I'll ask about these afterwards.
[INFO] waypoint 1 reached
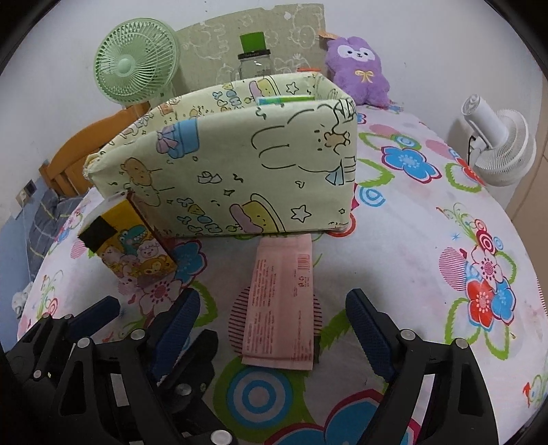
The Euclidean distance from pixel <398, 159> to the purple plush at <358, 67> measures 293mm.
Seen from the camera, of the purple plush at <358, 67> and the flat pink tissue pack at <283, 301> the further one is the purple plush.
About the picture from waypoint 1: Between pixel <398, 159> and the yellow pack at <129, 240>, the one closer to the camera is the yellow pack at <129, 240>.
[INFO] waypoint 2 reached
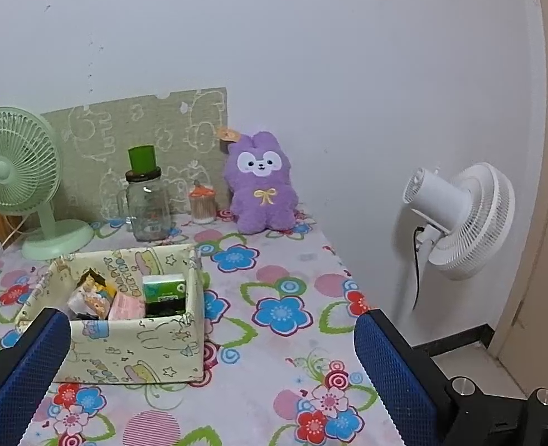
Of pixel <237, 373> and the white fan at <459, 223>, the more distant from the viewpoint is the white fan at <459, 223>.
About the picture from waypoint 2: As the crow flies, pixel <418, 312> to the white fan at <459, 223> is 486mm.
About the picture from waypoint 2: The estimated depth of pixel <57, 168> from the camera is 518mm.
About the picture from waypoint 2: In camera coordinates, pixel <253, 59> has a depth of 691mm.
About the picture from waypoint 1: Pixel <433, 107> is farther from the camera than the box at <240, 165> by 317mm.
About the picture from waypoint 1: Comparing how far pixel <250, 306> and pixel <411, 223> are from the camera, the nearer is pixel <250, 306>.
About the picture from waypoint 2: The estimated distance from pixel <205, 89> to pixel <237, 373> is 581mm.
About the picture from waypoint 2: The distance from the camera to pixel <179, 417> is 297mm.
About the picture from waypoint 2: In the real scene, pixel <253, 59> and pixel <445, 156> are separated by 588mm, point to point.
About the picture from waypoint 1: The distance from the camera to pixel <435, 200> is 162mm.
